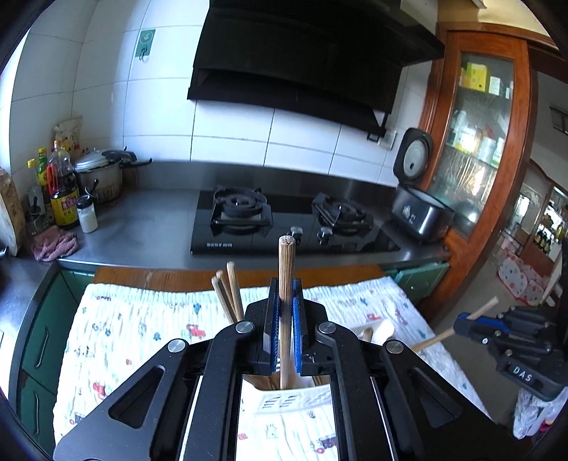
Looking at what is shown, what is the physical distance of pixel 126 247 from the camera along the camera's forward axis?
482 millimetres

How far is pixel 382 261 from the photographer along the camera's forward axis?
699mm

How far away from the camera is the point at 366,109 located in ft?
2.854

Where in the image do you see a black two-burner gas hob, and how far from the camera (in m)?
[284,227], 0.757 m

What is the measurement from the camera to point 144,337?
0.948ft

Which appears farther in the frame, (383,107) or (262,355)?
(383,107)

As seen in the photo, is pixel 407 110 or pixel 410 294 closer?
pixel 410 294

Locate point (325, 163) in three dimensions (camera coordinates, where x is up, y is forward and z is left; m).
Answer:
(0.320, 1.024, -0.191)

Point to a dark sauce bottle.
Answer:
(64, 199)

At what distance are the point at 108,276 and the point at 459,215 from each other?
1436 millimetres

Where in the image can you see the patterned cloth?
(135,339)

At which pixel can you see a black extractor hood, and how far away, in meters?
(302,56), 0.644 meters

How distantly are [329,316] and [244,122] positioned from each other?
2.587 ft

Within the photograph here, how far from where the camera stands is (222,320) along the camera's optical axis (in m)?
0.371

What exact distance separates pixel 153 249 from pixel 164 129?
54.2cm

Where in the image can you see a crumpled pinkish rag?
(53, 244)

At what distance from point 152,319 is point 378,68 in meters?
1.172

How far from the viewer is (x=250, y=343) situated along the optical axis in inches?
2.93

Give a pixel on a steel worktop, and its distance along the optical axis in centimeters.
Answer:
[149, 229], 57.3 centimeters

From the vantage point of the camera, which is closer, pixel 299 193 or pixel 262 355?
pixel 262 355

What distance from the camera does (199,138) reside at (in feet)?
2.645

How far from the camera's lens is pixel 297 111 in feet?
2.626

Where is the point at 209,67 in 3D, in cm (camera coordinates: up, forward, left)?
(58.0, 59.0, 27.4)
